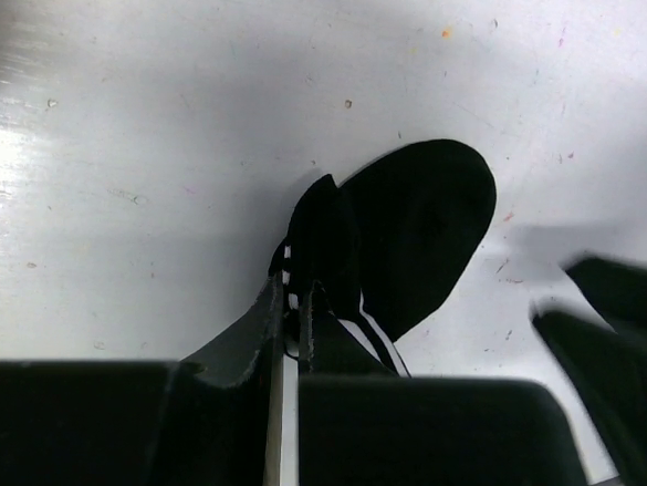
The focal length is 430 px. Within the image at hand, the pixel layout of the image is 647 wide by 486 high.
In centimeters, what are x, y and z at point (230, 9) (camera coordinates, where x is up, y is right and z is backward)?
(6.6, -2.6, -12.1)

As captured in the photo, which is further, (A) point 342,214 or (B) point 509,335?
(B) point 509,335

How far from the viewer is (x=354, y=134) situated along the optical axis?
0.505 ft

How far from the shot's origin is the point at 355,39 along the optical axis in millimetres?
139

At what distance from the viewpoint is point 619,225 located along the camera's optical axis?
0.25m

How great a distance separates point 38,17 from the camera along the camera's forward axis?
0.10 m

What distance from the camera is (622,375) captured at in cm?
13.6

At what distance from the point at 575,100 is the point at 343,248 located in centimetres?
12.7

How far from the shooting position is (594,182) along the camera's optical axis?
221 mm

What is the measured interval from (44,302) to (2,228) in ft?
0.09

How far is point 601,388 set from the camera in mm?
144

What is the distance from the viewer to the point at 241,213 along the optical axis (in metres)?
0.15

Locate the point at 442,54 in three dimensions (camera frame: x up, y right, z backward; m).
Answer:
(0.068, 0.043, -0.155)

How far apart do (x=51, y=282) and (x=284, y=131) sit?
0.288 feet

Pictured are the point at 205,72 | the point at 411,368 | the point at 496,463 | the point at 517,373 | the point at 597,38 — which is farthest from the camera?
the point at 517,373

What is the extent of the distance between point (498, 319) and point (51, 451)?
0.780 ft

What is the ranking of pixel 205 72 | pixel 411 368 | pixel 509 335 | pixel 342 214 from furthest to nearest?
pixel 509 335, pixel 411 368, pixel 342 214, pixel 205 72

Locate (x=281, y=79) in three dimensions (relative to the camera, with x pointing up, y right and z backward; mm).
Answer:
(51, -13, -135)

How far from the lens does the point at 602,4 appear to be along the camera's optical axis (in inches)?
6.87

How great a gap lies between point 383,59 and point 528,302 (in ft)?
0.54

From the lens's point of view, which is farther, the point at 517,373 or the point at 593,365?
the point at 517,373

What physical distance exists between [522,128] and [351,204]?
0.284ft
